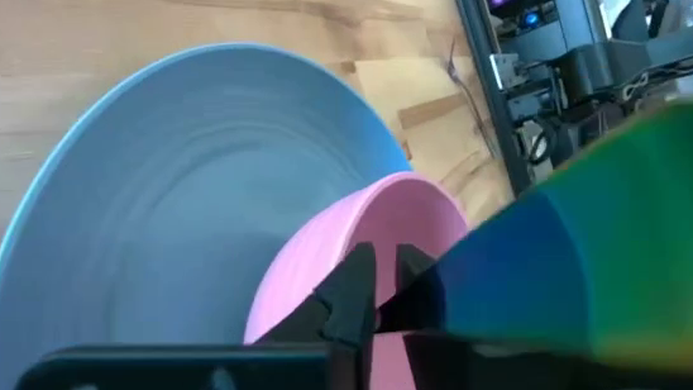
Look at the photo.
Q: What depth does the camera see the spot at pixel (x=38, y=43) at in inches? Answer in JSON.
A: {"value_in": 6.5}
Q: What's the distance to the spot at pixel (x=157, y=142) from the camera position in inches? Answer in JSON.
A: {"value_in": 7.2}
Q: Estimate the distance from the camera to the spot at pixel (x=613, y=67). Report lengths in inches. Answer in JSON.
A: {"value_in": 19.0}
Q: need distance the spot at pixel (x=613, y=67) to the spot at pixel (x=321, y=95)
Report lengths in inches. Answer in JSON.
A: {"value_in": 16.6}
Q: How far into the scene is the spot at pixel (x=49, y=19), counting from the camera in inches? Answer in JSON.
A: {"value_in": 6.7}
